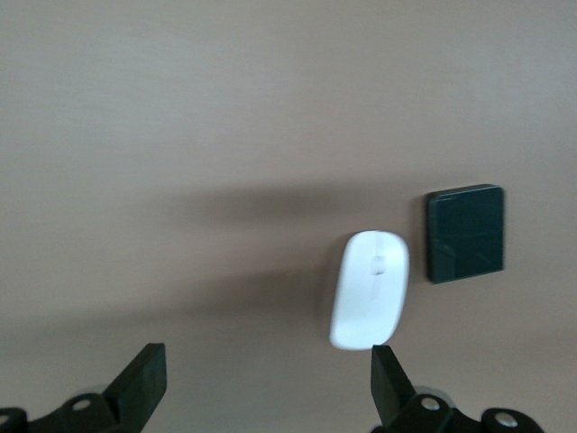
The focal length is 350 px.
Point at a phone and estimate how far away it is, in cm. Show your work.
Position in the image: (466, 233)
Edge pixels: (463, 187), (466, 277)
Apparent size = sqrt((466 - 463)**2 + (277 - 187)**2) = 90 px
Real size ~ 8.5 cm
Distance = focal length * real size / apparent size = 350 * 8.5 / 90 = 33.1 cm
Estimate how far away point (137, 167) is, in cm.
27.4
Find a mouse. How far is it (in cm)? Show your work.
Position in the image: (370, 289)
Edge pixels: (336, 284), (405, 299)
Apparent size = sqrt((405 - 336)**2 + (299 - 284)**2) = 71 px
Real size ~ 6.7 cm
Distance = focal length * real size / apparent size = 350 * 6.7 / 71 = 33.0 cm
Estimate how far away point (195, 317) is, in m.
0.309
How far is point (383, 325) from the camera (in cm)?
33.1
